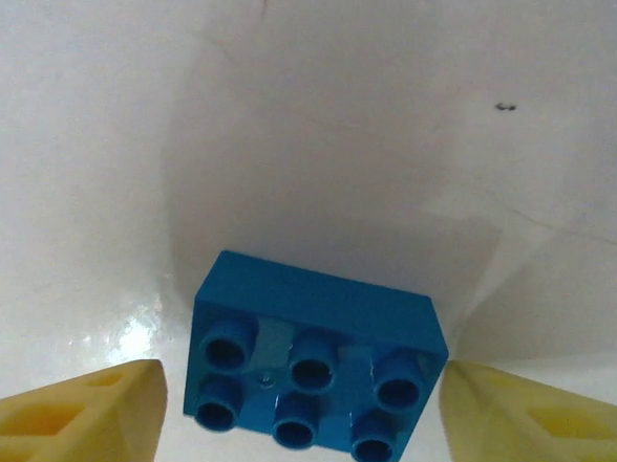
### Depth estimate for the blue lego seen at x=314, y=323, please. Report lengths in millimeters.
About 77 mm.

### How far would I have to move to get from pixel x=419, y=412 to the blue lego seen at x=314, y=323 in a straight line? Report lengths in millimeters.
approx 30 mm

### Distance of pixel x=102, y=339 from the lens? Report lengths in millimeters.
I'd estimate 104 mm.

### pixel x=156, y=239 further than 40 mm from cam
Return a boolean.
true

